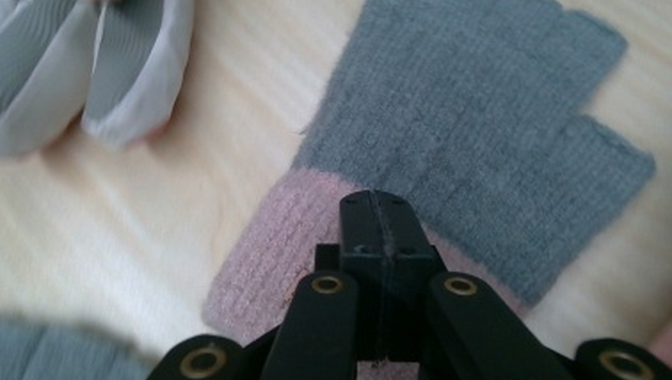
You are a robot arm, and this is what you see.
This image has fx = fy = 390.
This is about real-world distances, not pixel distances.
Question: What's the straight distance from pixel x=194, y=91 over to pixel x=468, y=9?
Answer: 111 mm

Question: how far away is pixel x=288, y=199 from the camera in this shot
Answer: 132 mm

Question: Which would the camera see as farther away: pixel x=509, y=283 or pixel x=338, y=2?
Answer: Pixel x=338, y=2

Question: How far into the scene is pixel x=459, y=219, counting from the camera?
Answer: 128 mm

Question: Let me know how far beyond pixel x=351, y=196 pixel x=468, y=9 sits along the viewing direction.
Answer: 48 mm

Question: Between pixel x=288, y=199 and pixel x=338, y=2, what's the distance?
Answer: 84 mm

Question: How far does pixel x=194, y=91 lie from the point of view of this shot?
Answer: 147 mm

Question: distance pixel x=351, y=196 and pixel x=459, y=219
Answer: 45 mm

